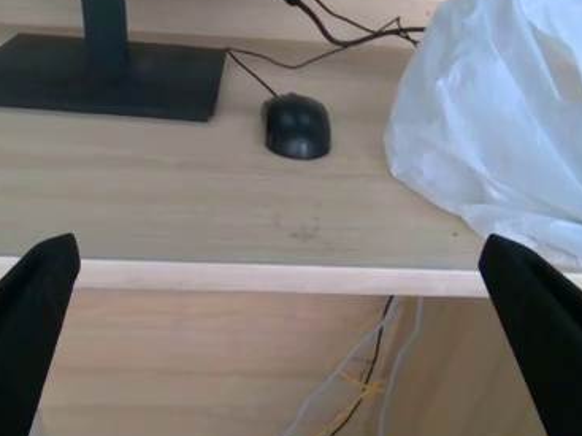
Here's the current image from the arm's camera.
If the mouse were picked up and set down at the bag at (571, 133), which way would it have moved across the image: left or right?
Right.
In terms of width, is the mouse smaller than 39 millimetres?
Nope.
